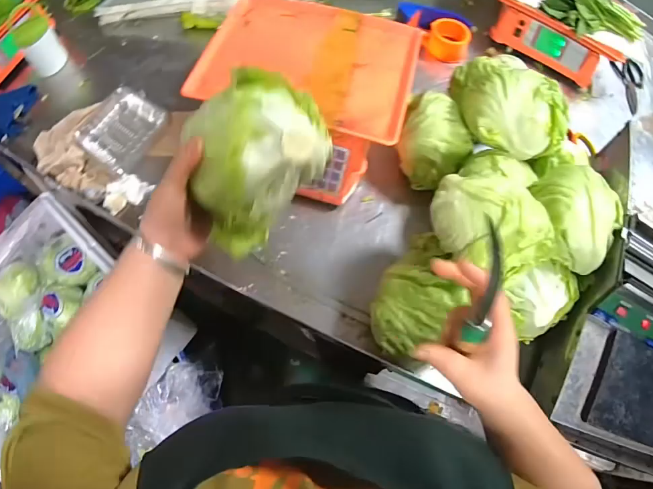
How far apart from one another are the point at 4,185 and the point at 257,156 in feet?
5.25

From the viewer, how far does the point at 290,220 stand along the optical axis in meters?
0.59

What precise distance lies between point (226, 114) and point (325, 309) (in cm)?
31.1

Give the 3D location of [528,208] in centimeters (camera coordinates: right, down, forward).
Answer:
(20.9, -3.6, 38.7)

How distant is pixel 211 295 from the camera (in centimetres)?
120.9

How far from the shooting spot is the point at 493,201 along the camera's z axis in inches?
15.59

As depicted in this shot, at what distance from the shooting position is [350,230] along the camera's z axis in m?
0.59

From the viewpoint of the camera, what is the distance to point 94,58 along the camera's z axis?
0.71 meters

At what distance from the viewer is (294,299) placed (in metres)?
0.55

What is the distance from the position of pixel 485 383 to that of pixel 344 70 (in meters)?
0.45

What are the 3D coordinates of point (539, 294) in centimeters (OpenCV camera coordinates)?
(26.0, 6.1, 45.0)

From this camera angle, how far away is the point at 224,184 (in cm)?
31.5

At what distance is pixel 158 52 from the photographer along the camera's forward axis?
0.70 metres

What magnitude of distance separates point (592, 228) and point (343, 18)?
467 millimetres

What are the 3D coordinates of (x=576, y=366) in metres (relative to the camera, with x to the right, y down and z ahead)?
(0.312, 0.151, 0.425)

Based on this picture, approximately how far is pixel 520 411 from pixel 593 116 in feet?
2.27

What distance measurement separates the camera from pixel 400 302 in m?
0.46
